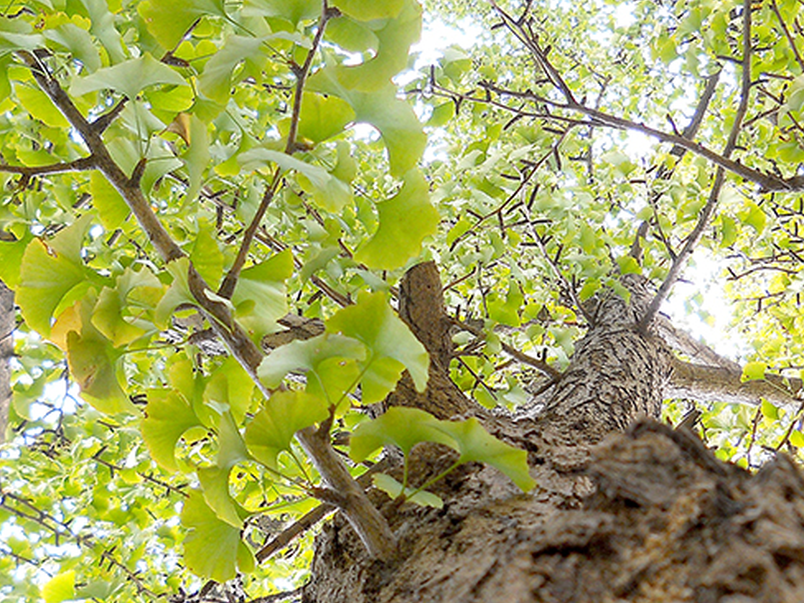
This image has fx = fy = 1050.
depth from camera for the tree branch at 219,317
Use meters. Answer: 0.90
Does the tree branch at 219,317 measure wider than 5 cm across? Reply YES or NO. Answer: NO
